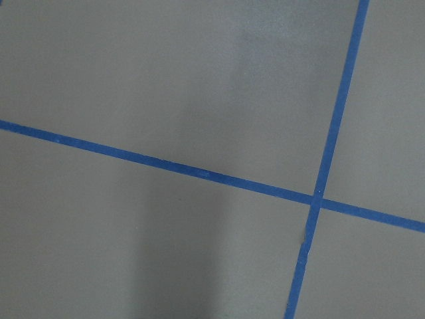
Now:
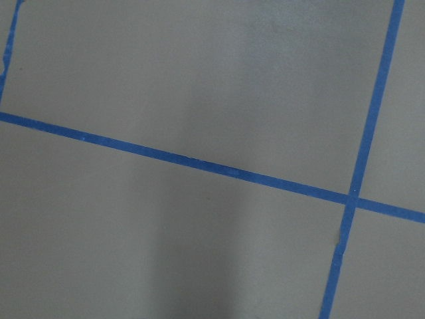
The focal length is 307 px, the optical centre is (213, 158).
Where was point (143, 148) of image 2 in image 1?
[117, 150]
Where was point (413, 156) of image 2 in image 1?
[374, 159]
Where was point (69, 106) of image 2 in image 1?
[44, 108]
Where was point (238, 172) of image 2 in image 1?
[209, 174]
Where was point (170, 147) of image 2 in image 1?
[143, 150]
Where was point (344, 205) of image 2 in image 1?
[309, 206]
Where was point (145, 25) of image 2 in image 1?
[120, 31]
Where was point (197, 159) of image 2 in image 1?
[170, 161]
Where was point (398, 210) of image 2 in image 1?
[359, 210]
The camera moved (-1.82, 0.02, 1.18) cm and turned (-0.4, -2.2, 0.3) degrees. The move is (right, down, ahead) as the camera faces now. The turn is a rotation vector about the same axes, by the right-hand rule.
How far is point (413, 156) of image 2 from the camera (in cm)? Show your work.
Match in image 1: (374, 159)
Lens distortion: small
Without the rotation = (374, 159) rotated by (0.4, 2.2, -0.3) degrees = (389, 156)
Shift in x = 389 − 413 = -24 px
Pixels from centre = 389 − 213 = 176 px
Depth = (focal length × move right − pixels from centre × move ahead) / shift = (307 × (-1.82) − 176 × 1.18) / (-24) = (-558.74 − 207.68) / (-24) = -766.42 / (-24) = 31.9 cm
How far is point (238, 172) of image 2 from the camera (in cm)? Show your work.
Match in image 1: (209, 174)
Lens distortion: small
Without the rotation = (209, 174) rotated by (0.4, 2.2, -0.3) degrees = (221, 172)
Shift in x = 221 − 238 = -17 px
Pixels from centre = 221 − 213 = 8 px
Depth = (focal length × move right − pixels from centre × move ahead) / shift = (307 × (-1.82) − 8 × 1.18) / (-17) = (-558.74 − 9.44) / (-17) = -568.18 / (-17) = 33.4 cm
